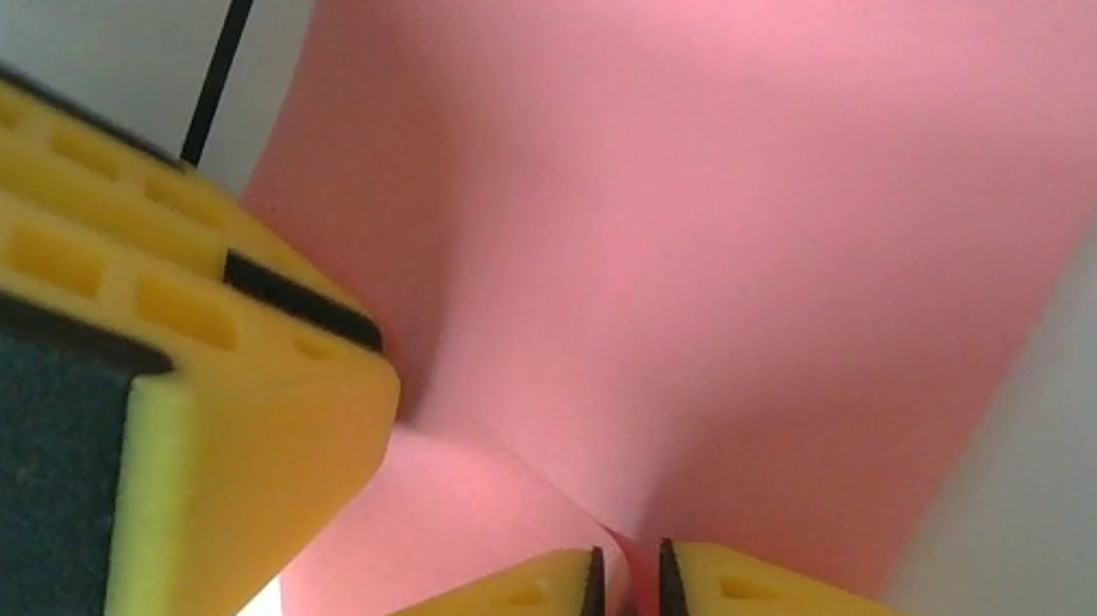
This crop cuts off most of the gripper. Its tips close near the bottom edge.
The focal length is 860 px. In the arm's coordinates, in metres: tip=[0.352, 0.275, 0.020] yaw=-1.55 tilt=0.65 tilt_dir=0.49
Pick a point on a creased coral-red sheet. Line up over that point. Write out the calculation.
Creased coral-red sheet: at (734, 70)
Going straight down, the gripper lands at: (653, 577)
Gap right in the picture ≈ 0.012 m
Gap up in the picture ≈ 0.058 m
Picture right, in the arm's axes = (cos(yaw), sin(yaw)) = (cos(-1.55), sin(-1.55)) = (0.021, -1.000)
Picture up, in the arm's axes = (-sin(yaw), cos(yaw)) = (1.000, 0.021)
Move = gap right × picture right + gap up × picture up = 0.012 × (0.021, -1.000) + 0.058 × (1.000, 0.021) = (0.058, -0.011) m
New position = tip + move = (0.352, 0.275) + (0.058, -0.011) = (0.410, 0.264) m
Distance to move = √(0.058² + (-0.011)²) = 0.059 m
Lined up before the move (within 0.02 m)? 0.059 ≥ 0.02, so no
